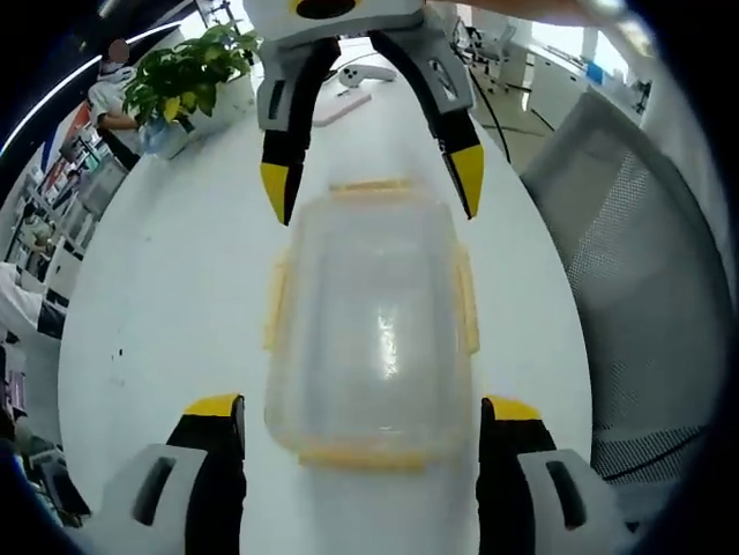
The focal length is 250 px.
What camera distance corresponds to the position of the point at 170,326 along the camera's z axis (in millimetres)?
226

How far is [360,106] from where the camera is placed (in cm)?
37.1

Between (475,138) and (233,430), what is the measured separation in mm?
181

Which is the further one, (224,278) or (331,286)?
(224,278)

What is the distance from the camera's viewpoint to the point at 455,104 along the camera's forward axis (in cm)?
9.9

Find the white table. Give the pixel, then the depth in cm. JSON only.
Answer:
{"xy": [162, 289], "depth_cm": 25.2}

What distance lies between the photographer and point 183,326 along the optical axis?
0.732ft

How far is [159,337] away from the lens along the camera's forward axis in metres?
0.22

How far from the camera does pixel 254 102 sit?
17.16 inches

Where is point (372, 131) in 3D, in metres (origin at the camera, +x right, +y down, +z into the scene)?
(0.010, -0.240, 0.324)

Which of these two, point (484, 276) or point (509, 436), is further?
point (484, 276)

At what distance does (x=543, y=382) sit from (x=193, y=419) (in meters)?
0.24

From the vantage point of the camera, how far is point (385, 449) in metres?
0.16

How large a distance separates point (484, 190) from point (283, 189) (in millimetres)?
226

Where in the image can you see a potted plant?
(191, 81)

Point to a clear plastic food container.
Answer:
[370, 324]

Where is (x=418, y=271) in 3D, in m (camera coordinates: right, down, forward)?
(0.047, -0.014, 0.216)

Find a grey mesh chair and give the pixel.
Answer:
[635, 266]

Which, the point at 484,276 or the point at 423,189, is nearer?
the point at 484,276

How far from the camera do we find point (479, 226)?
9.01 inches

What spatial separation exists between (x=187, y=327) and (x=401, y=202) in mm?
279
